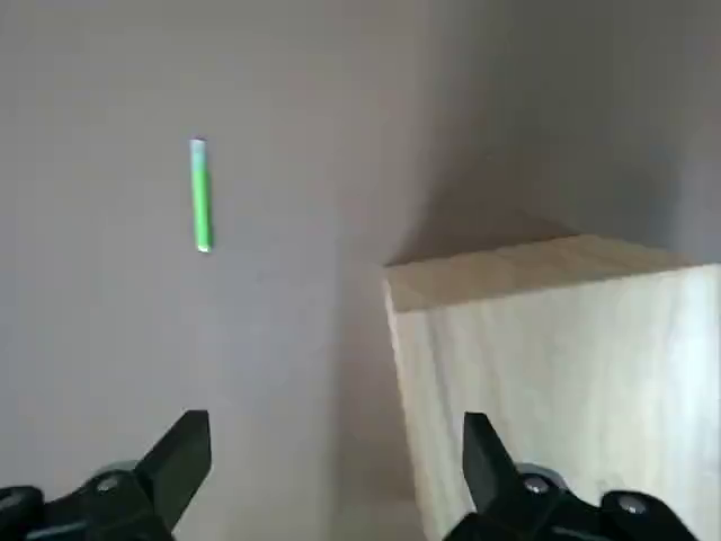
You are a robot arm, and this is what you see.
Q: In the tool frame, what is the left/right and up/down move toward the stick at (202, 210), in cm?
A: The gripper should go 19.4 cm to the left and 8.3 cm up.
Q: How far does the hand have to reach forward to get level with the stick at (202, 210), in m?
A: 0.387 m ahead.
